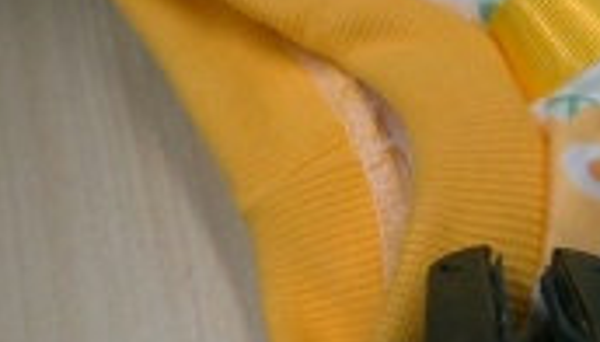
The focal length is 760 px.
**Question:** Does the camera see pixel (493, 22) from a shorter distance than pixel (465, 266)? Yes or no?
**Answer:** no

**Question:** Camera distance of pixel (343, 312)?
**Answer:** approximately 9.9 centimeters

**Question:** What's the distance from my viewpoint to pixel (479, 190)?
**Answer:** approximately 9.1 centimeters

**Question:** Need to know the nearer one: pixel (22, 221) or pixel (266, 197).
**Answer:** pixel (266, 197)

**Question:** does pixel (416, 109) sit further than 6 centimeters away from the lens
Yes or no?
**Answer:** yes

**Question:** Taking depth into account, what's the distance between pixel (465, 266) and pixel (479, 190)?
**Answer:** approximately 1.1 centimeters

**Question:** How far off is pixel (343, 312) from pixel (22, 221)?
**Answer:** approximately 9.5 centimeters

